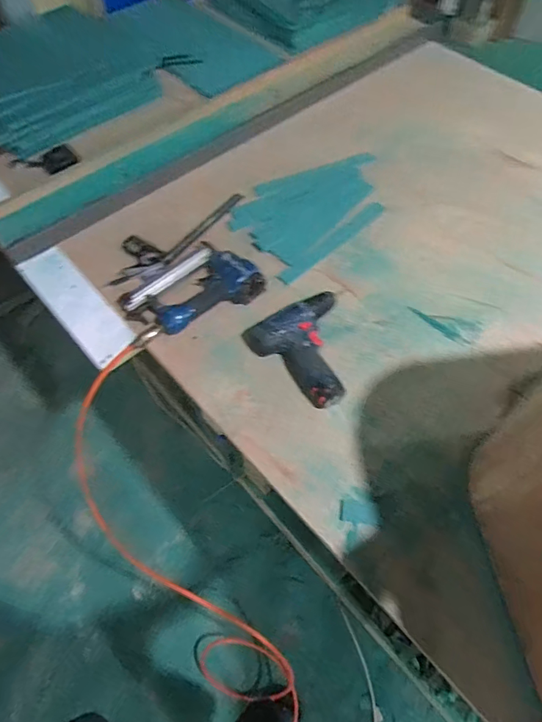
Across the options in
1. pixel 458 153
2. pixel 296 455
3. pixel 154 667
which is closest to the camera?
pixel 296 455

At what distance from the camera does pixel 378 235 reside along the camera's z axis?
0.94 meters

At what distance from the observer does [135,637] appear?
1.24 metres

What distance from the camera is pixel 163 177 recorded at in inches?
39.34

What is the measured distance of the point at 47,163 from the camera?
949mm

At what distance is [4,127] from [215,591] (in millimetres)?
1335

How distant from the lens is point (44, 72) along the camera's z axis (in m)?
1.11

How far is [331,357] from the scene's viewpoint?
761 mm

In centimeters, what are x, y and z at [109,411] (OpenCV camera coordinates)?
(-53.3, 16.8, 147.6)

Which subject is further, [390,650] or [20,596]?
[20,596]

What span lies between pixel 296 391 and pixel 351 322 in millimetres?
163

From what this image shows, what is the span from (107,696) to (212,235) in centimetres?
121.0

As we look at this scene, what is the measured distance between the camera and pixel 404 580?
0.61 m

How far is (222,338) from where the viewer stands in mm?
807

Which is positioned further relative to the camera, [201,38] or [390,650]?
[201,38]

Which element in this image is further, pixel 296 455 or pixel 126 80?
pixel 126 80

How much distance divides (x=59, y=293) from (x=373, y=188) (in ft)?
2.25

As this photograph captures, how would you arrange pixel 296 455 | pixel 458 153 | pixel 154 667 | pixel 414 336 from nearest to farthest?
pixel 296 455
pixel 414 336
pixel 458 153
pixel 154 667

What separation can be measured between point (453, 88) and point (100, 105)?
3.021 feet

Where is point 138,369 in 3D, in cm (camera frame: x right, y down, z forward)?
(-42.4, 2.8, 143.5)

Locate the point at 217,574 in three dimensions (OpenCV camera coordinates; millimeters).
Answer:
(-160, 642, 1343)

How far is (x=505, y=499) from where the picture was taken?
21.55 inches

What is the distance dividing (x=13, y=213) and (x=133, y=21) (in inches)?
28.50
